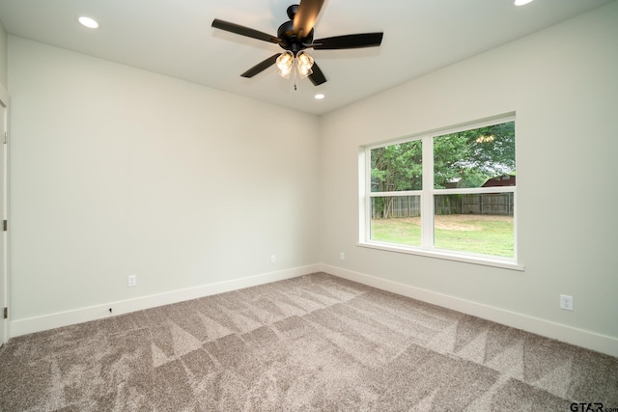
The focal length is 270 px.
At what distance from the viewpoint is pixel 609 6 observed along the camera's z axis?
210cm

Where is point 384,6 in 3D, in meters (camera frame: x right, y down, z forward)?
(0.60, -1.57, 2.11)

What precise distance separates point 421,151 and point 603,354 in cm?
247

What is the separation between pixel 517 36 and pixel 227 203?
3.62 metres

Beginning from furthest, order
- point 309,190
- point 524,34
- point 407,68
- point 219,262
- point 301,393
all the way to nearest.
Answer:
point 309,190 → point 219,262 → point 407,68 → point 524,34 → point 301,393

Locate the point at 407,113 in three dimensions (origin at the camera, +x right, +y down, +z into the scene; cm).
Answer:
(126, -118, 342)

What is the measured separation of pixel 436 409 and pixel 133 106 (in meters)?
3.84

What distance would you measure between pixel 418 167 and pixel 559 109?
4.74 feet

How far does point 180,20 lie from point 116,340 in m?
2.81

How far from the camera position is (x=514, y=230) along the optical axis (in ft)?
8.89

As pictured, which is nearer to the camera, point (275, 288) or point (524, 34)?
point (524, 34)

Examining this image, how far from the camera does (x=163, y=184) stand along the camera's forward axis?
3195 millimetres

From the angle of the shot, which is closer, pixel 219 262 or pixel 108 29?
pixel 108 29

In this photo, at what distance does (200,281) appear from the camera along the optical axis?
11.3ft

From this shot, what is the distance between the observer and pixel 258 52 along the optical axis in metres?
2.74

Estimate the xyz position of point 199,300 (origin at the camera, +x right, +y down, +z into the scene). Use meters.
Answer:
(-1.35, 1.17, 3.32)

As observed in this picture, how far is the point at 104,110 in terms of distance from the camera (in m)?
2.85

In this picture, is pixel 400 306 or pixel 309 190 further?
pixel 309 190

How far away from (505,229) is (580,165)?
83 centimetres

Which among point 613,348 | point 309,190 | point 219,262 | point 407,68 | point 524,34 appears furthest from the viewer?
point 309,190

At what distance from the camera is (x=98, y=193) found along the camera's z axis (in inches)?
111

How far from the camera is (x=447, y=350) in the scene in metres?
2.17

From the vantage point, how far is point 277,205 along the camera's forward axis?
421cm
